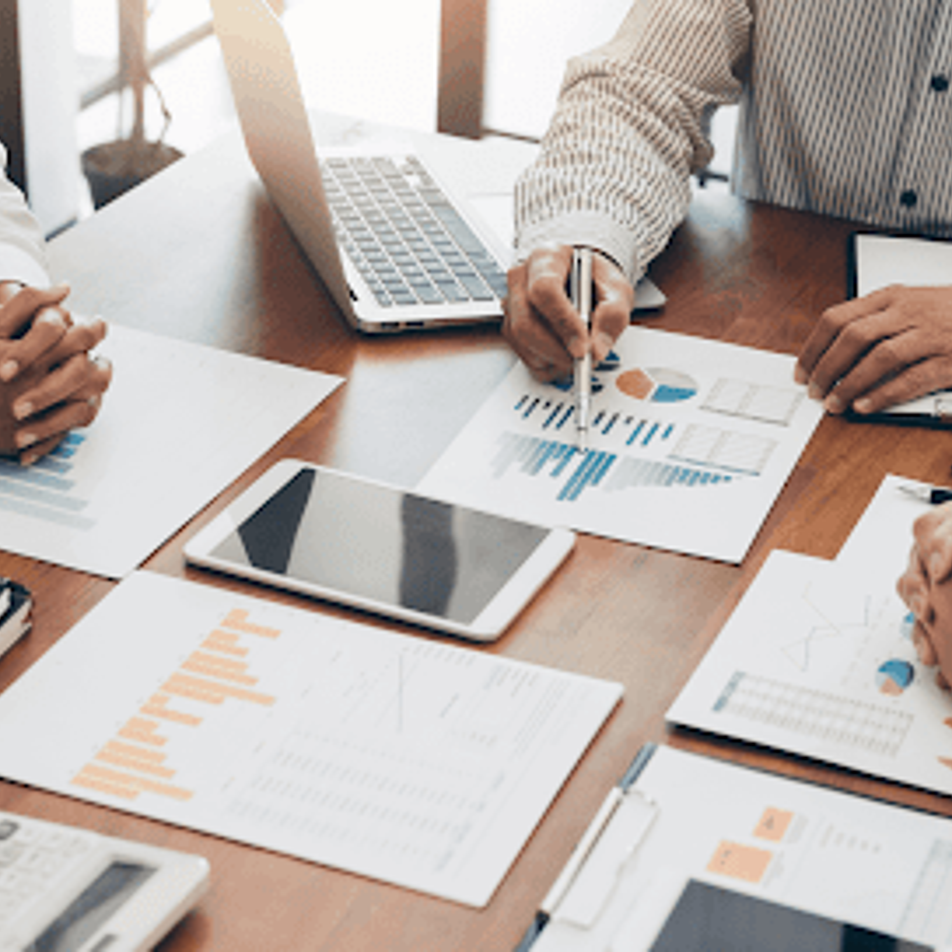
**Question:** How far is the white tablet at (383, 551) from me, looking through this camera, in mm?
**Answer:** Roughly 1346 mm

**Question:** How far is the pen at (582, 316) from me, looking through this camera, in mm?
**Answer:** Roughly 1522 mm

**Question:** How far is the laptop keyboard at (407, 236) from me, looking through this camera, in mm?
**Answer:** Roughly 1692 mm

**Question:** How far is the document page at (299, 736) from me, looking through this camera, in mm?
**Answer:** Roughly 1221 mm

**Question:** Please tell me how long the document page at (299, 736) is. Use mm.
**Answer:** Roughly 298 mm

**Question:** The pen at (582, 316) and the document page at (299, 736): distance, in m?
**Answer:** Roughly 0.413 m

